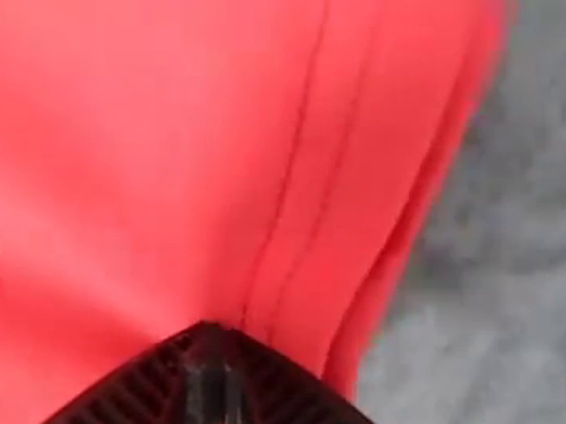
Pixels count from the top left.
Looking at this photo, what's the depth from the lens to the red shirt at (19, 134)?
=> Maybe 10.9 cm.
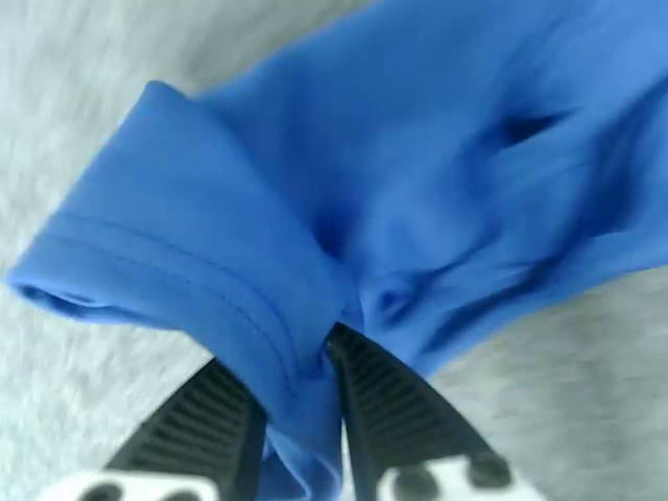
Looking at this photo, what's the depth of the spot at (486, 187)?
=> Maybe 17.5 cm.
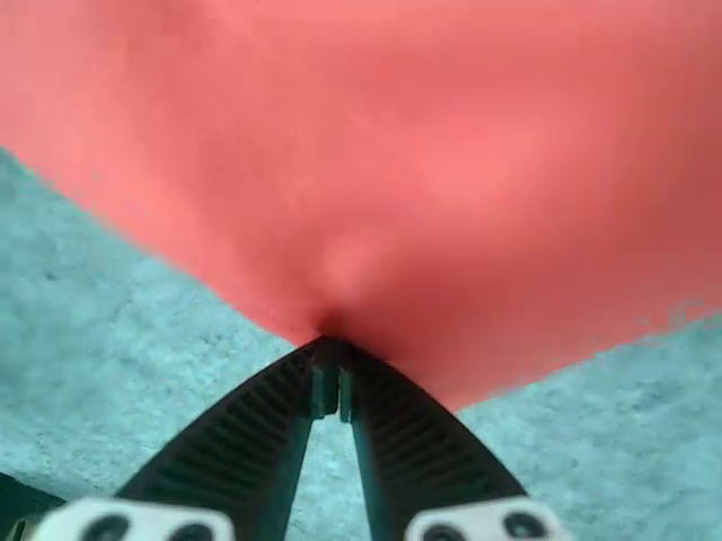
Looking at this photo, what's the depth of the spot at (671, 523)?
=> Maybe 18.8 cm.
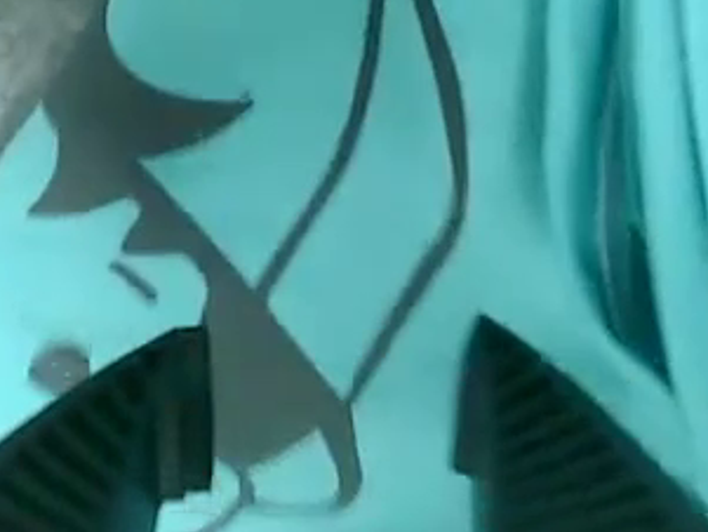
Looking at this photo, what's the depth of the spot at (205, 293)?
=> Maybe 15.2 cm.
